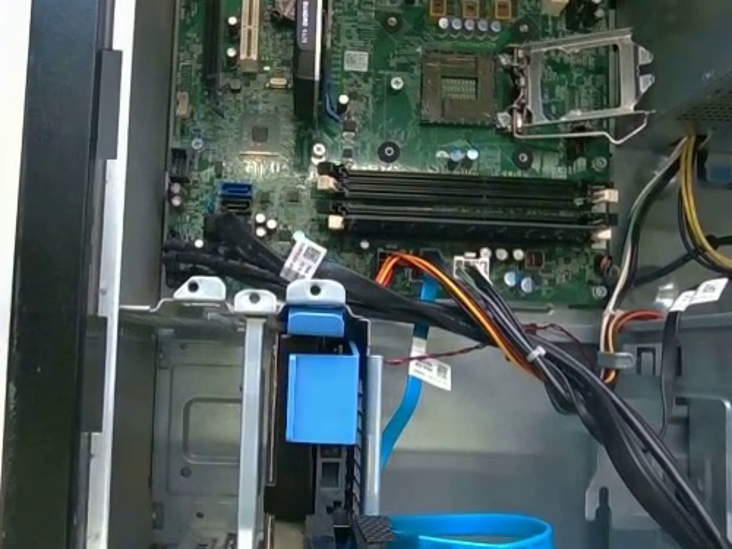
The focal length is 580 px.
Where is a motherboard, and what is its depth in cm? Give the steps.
Location: (347, 91)
Endpoints: (171, 128), (597, 133)
Apparent size = √((597 - 171)² + (133 - 128)²) = 426 px
Real size ≈ 22.9 cm
Distance from the camera = focal length · real size / apparent size = 580 · 22.9 / 426 = 31.2 cm
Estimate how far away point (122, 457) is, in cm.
24.8
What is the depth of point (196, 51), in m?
0.32
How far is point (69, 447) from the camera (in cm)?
15.2
